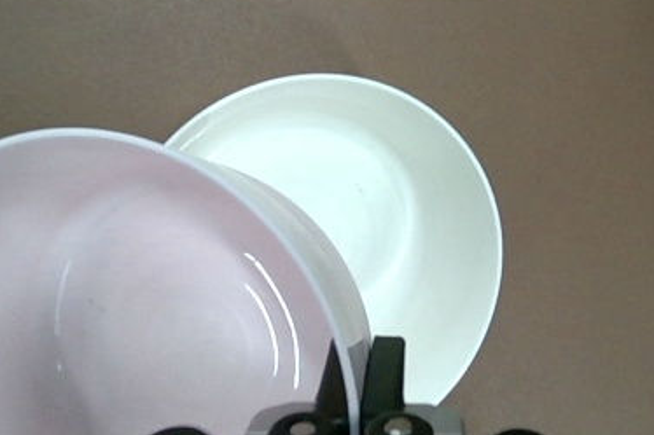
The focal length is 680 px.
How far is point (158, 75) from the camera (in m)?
0.227
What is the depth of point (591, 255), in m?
0.294
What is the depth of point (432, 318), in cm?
23.5
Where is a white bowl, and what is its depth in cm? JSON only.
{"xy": [378, 170], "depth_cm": 24.2}
